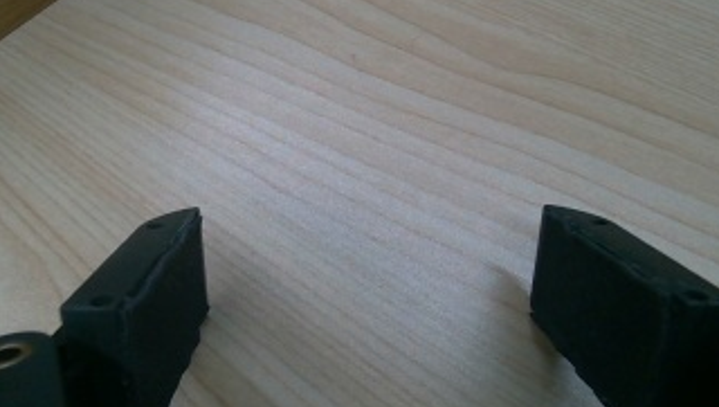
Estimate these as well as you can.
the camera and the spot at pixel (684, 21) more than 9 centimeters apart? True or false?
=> True
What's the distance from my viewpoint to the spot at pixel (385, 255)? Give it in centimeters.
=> 11.1 centimeters
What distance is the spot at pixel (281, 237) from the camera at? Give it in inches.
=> 4.4 inches
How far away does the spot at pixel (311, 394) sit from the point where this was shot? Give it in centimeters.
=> 9.5 centimeters
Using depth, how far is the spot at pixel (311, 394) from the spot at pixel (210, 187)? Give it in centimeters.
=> 5.4 centimeters
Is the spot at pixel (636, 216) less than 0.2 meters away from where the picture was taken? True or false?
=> True
